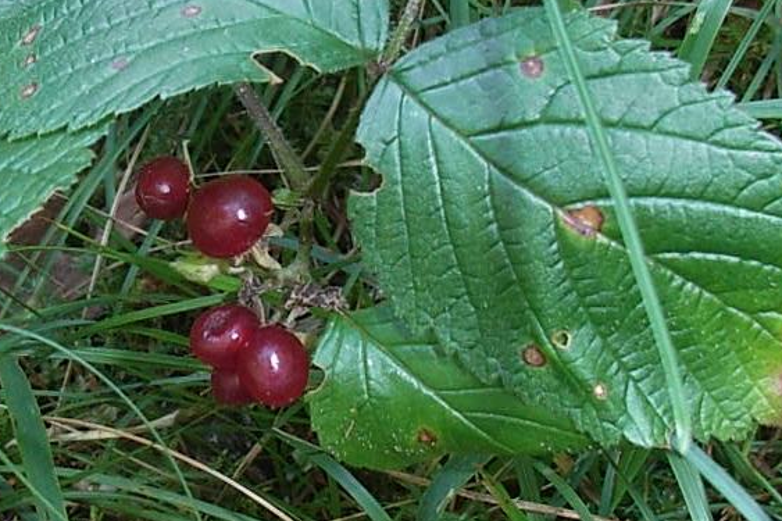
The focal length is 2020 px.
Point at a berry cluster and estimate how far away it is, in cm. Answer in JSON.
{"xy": [229, 325], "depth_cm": 22.9}
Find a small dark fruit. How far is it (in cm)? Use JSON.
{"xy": [228, 216], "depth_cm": 22.4}
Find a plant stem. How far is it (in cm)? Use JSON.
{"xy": [375, 71], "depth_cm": 22.2}
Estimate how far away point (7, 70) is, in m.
0.22
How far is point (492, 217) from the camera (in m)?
0.21
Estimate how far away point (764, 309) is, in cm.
20.6
